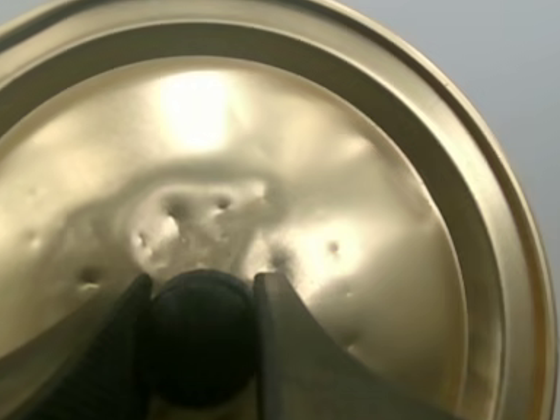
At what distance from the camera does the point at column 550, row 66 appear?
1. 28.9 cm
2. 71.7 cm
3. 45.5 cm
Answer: 3
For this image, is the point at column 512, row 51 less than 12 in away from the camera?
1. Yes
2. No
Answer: 2
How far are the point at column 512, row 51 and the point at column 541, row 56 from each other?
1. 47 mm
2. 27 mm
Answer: 2
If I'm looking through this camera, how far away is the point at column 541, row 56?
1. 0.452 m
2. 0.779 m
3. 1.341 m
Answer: 1
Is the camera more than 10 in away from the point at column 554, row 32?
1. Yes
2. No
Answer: 1
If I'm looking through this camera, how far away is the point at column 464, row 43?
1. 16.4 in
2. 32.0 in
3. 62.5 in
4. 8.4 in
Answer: 1
